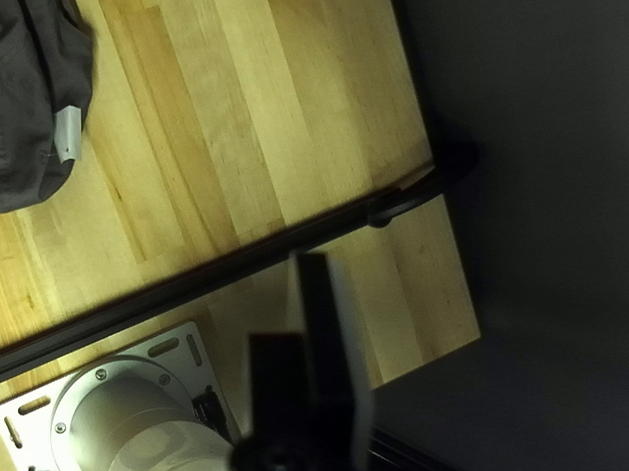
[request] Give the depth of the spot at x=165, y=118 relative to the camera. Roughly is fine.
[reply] The estimated depth of the spot at x=165, y=118 from the camera is 73 cm.
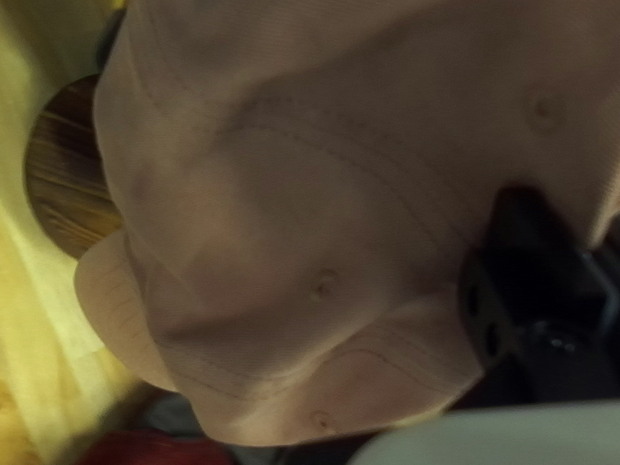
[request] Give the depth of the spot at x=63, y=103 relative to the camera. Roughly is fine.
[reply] The estimated depth of the spot at x=63, y=103 from the camera is 51 cm.
